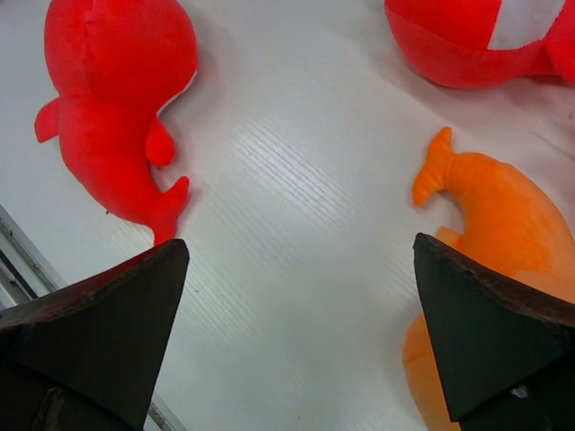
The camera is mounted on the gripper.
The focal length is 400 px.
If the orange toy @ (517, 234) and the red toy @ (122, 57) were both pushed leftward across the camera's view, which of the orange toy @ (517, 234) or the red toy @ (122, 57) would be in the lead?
the red toy
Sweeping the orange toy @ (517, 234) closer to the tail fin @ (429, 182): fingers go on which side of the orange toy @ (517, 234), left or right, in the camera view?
right
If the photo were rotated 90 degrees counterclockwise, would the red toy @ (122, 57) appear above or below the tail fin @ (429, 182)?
below
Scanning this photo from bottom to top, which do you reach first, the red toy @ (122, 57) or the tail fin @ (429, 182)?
the tail fin
